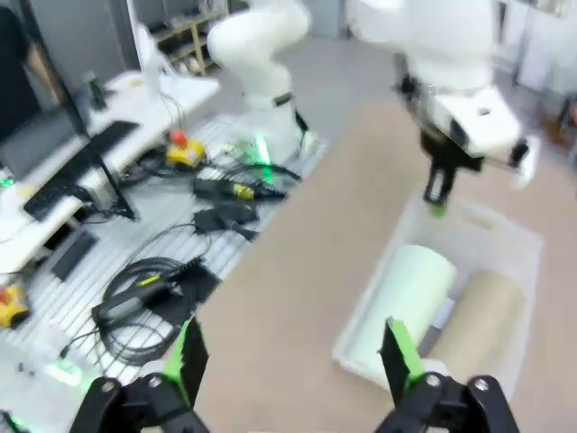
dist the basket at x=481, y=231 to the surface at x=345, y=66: 289.9 cm
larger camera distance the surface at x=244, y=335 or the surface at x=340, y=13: the surface at x=340, y=13
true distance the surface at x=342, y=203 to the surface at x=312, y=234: 8.5 cm
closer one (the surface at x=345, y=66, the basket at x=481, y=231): the basket at x=481, y=231
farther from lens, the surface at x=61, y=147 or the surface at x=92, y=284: the surface at x=61, y=147
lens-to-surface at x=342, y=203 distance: 55.6 cm
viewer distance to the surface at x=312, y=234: 51.5 cm
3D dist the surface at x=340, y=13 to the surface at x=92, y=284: 383.4 cm
